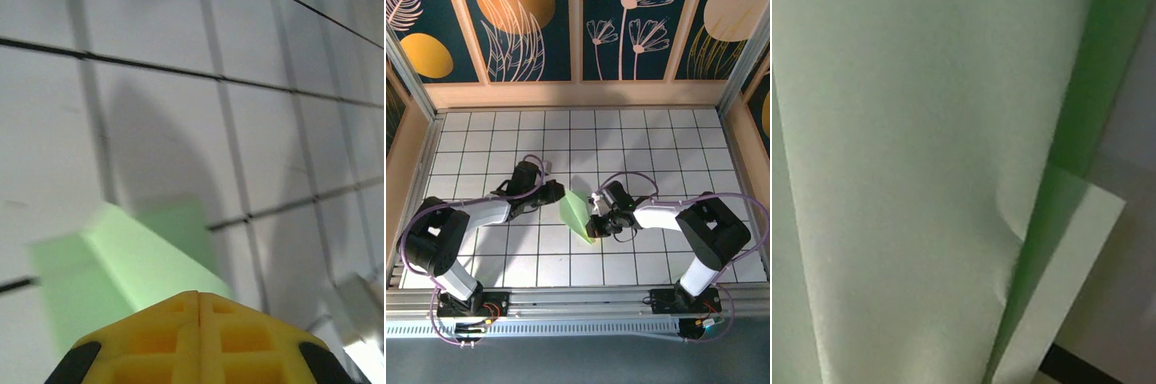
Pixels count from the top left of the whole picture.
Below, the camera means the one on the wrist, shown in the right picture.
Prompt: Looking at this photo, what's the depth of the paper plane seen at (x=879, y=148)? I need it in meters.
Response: About 0.077 m from the camera.

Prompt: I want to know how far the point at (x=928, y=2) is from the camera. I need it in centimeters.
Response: Looks like 7.2 cm.

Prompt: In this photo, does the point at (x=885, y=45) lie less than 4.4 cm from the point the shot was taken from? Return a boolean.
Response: False

